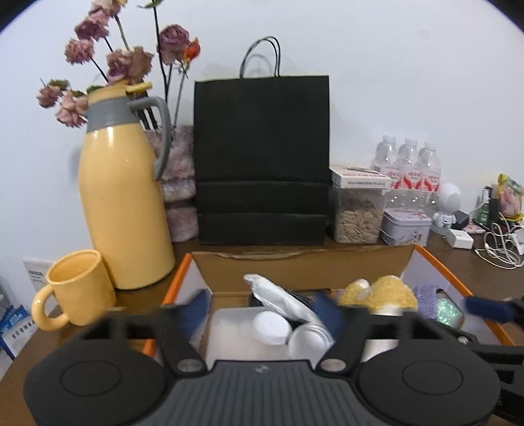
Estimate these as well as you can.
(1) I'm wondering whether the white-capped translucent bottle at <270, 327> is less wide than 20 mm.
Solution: nope
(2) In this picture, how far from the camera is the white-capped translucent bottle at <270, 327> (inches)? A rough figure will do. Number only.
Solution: 7
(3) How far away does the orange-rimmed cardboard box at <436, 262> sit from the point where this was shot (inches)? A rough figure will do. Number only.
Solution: 10
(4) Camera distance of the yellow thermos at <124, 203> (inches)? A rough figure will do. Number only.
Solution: 12
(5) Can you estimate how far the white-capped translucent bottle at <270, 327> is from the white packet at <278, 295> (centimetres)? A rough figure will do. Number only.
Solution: 3
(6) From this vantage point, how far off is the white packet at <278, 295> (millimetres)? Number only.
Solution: 207
